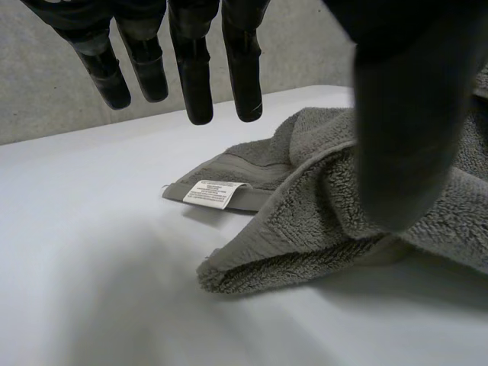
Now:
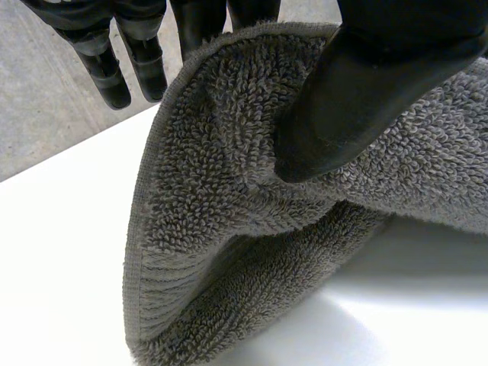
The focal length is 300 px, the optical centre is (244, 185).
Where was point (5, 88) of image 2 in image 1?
[29, 56]
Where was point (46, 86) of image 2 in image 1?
[71, 65]
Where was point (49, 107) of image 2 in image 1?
[67, 86]
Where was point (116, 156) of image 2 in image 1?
[117, 153]
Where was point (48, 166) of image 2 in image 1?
[47, 144]
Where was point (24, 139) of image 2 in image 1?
[32, 111]
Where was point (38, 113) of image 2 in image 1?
[54, 89]
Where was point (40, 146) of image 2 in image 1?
[46, 122]
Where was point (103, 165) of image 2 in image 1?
[101, 158]
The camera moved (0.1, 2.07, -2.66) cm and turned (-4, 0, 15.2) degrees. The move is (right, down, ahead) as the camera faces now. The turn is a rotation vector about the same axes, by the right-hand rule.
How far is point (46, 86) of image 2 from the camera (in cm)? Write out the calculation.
Same point in image 1: (71, 65)
Lens distortion: small
Corrected for the turn = (71, 65) rotated by (4, 0, -15.2) degrees = (38, 92)
Disparity in x = 38 - 46 = -8 px, too small to triangulate
Depth by eye ~ 58.9 cm
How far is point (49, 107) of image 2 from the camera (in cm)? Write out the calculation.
Same point in image 1: (67, 86)
Lens distortion: small
Corrected for the turn = (67, 86) rotated by (4, 0, -15.2) degrees = (40, 114)
Disparity in x = 40 - 49 = -9 px, too small to triangulate
Depth by eye ~ 59.9 cm
